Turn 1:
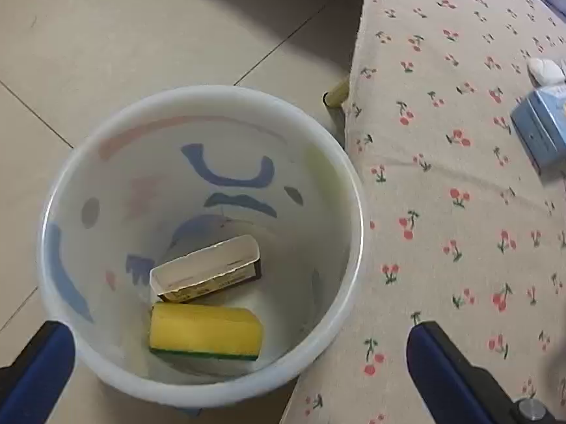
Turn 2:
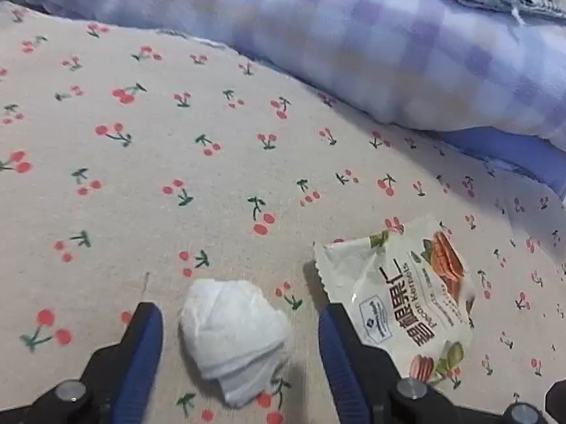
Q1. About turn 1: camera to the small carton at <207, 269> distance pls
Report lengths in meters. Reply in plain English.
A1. The estimated depth of the small carton at <207, 269> from the camera is 0.321m.

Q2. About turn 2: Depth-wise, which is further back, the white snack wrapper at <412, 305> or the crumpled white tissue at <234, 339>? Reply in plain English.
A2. Out of the white snack wrapper at <412, 305> and the crumpled white tissue at <234, 339>, the one further from the camera is the white snack wrapper.

